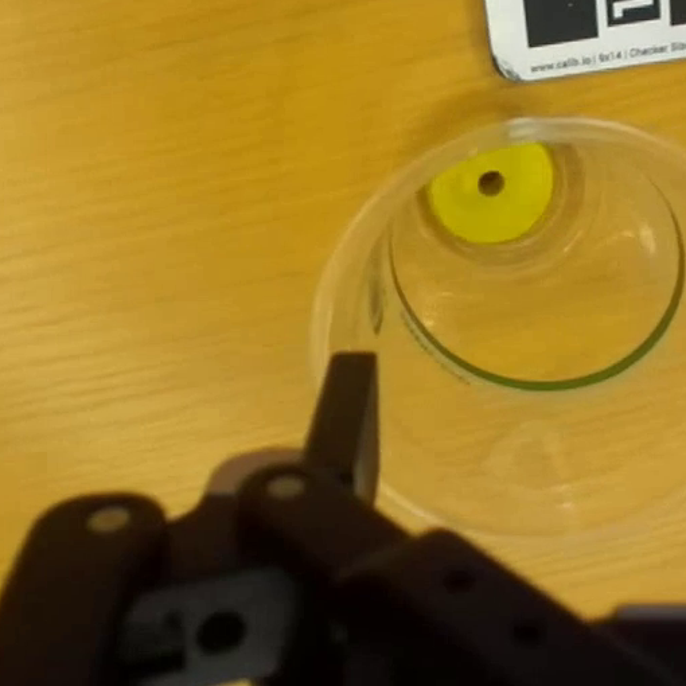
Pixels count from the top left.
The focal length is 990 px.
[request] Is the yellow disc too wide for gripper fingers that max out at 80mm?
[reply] no
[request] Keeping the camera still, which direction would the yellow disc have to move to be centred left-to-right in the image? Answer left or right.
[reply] left
